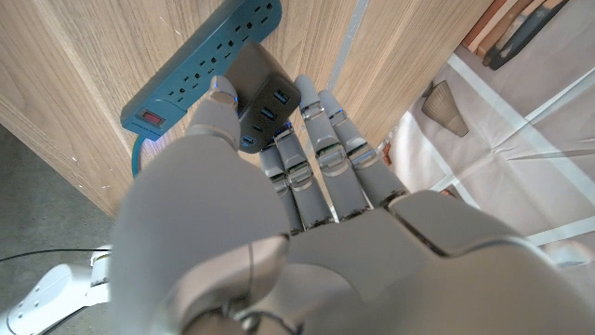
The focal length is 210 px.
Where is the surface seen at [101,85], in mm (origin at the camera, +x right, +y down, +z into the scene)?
(-242, -102, 262)

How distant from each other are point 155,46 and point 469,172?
1.940 ft

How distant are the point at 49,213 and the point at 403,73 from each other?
1.299 m

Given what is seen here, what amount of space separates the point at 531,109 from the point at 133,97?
2.003 feet

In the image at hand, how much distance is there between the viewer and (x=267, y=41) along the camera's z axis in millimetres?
287

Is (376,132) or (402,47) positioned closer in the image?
(402,47)

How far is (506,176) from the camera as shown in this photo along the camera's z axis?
38.6 centimetres

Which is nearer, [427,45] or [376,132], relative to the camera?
[427,45]

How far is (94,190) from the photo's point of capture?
39.9cm

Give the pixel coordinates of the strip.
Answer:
(201, 63)

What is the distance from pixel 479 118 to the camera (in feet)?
1.342

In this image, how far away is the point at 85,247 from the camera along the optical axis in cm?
83.1

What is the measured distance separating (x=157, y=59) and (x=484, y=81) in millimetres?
549

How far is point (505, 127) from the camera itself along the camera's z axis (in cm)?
37.5

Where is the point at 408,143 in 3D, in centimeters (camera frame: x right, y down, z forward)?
(31.7, -7.3, 56.7)

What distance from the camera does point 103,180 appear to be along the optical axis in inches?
15.18

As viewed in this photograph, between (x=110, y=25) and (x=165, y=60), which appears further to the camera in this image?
(x=165, y=60)

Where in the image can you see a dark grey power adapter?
(262, 88)

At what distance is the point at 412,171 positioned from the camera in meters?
0.574
